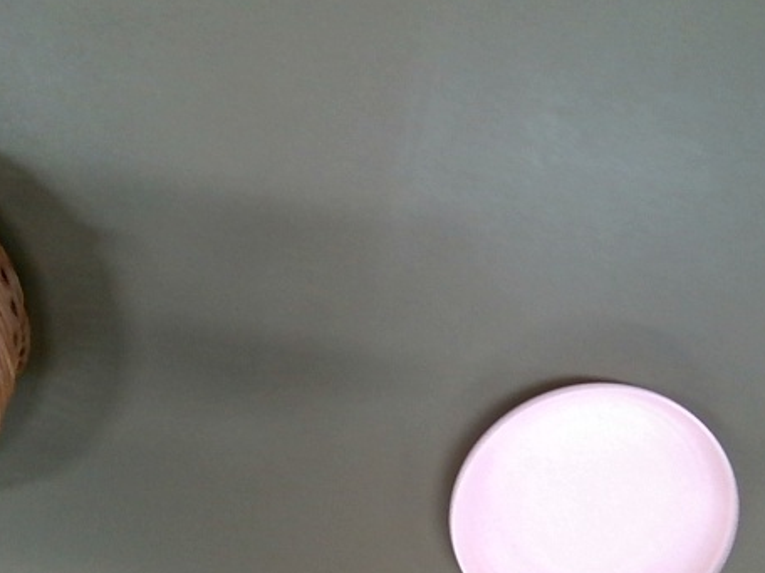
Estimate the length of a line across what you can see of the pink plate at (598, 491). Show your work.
Physical size ≈ 19.9 cm
Opposite edges: (450, 517), (736, 504)
Apparent size = sqrt((736 - 450)^2 + (517 - 504)^2) = 286 px
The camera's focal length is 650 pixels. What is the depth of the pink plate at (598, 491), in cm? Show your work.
Depth = focal length * physical size / apparent size = 650 * 19.9 / 286 = 45.2 cm
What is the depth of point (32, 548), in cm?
49.0
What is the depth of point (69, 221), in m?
0.42
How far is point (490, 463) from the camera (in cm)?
45.1
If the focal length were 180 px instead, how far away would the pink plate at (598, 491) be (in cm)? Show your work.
Depth = focal length * physical size / apparent size = 180 * 19.9 / 286 = 12.5 cm
